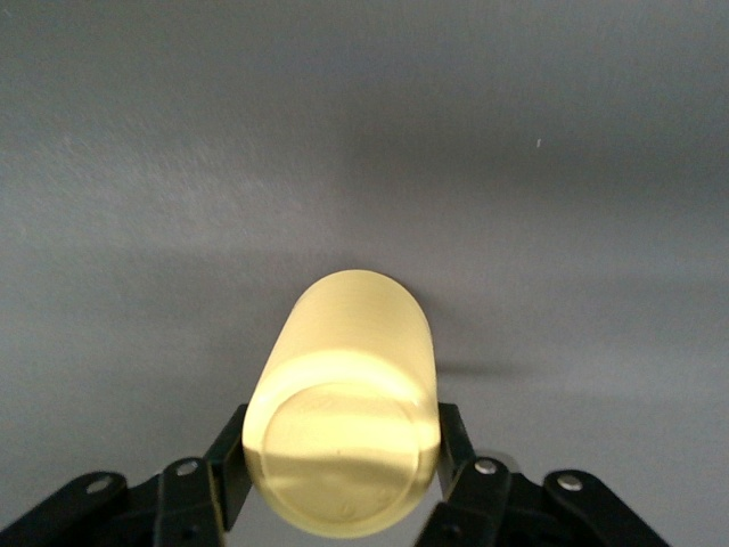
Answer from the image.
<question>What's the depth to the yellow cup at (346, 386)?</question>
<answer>roughly 12.4 centimeters</answer>
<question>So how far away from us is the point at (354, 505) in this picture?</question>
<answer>roughly 12.8 centimeters</answer>
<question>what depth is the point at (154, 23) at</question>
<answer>roughly 20.0 centimeters</answer>
